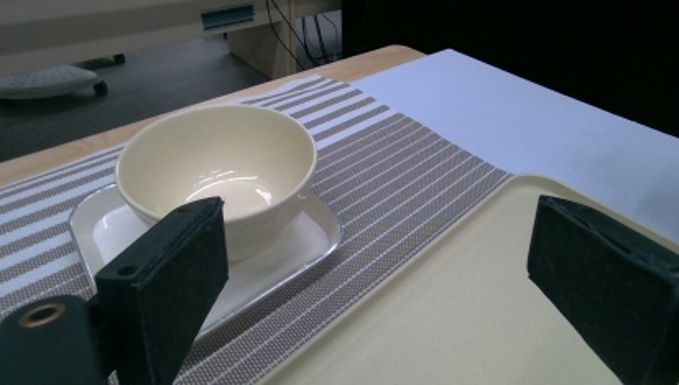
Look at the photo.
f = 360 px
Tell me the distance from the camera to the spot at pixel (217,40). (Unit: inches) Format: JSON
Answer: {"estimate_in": 82.5}
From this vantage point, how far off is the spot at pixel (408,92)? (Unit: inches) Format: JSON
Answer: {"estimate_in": 17.6}
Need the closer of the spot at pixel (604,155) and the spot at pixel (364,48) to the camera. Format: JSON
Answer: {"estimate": "spot at pixel (604,155)"}
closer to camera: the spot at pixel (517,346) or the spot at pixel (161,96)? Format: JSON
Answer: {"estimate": "spot at pixel (517,346)"}
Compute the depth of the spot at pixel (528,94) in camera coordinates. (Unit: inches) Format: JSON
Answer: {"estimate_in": 18.3}
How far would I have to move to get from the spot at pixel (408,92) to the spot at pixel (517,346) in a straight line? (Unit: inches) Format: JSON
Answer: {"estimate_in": 12.6}
